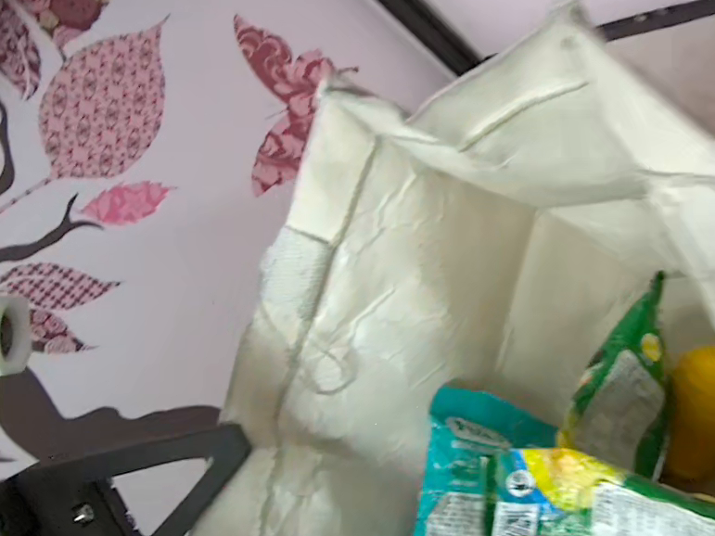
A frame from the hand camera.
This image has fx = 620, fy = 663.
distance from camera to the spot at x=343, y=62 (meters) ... 0.775
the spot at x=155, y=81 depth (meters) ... 0.683
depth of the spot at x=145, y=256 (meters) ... 0.688
